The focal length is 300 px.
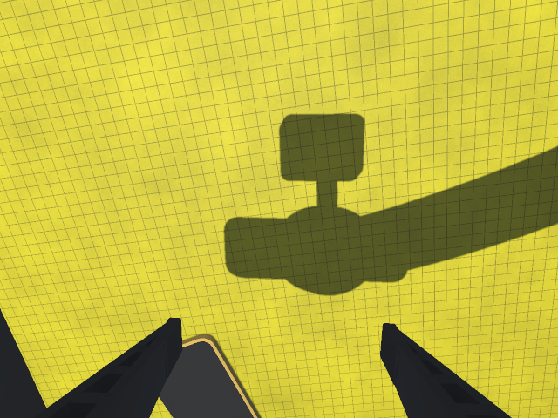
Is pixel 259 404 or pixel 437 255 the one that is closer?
pixel 437 255

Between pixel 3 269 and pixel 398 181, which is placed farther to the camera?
pixel 3 269

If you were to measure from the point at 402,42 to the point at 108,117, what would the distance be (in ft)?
0.70

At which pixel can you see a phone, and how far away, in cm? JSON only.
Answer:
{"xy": [205, 384], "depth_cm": 27.4}

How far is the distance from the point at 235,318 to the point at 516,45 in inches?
11.35

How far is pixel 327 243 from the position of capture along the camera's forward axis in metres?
0.24

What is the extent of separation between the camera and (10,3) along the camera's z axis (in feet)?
0.66

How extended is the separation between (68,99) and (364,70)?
8.34 inches

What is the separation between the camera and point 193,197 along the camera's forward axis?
23.3cm

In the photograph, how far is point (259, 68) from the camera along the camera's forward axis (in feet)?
0.67

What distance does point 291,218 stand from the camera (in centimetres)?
23.4

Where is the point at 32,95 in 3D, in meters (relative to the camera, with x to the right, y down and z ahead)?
(-0.179, -0.083, 0.216)

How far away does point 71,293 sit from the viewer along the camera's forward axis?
0.26 m

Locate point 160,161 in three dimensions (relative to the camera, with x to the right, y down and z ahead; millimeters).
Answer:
(-90, -36, 226)

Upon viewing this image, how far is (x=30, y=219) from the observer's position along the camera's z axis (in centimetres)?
24.4

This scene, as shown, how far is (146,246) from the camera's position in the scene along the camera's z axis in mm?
246

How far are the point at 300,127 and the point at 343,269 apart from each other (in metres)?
0.12

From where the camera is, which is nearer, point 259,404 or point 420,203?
point 420,203
